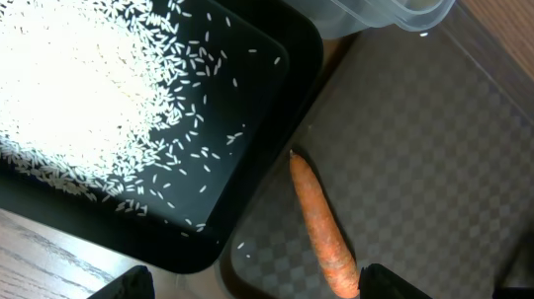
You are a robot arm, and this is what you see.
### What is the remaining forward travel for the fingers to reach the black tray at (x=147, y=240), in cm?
11 cm

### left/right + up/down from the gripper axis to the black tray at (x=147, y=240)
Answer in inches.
3 in left, 3 in down

